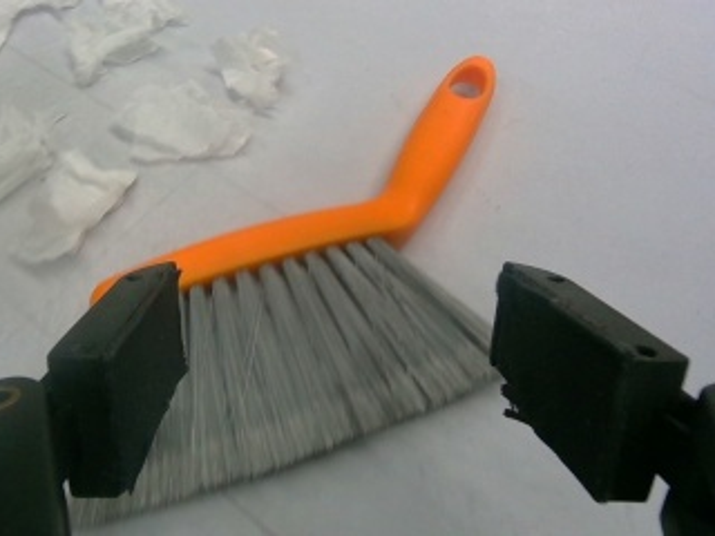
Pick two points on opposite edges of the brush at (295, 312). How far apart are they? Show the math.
Physical size ~ 8.0 cm
Edge pixels: (243, 230), (372, 432)
Size in pixels = sqrt((372 - 243)**2 + (432 - 230)**2) = 240 px
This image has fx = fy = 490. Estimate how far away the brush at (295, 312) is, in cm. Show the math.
Distance = focal length * physical size / size in pixels = 490 * 8.0 / 240 = 16.3 cm
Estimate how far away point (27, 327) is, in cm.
17.3
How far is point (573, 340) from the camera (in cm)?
7.5
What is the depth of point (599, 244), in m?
0.19
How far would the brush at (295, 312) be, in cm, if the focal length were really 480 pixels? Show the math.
Distance = focal length * physical size / size in pixels = 480 * 8.0 / 240 = 16.0 cm
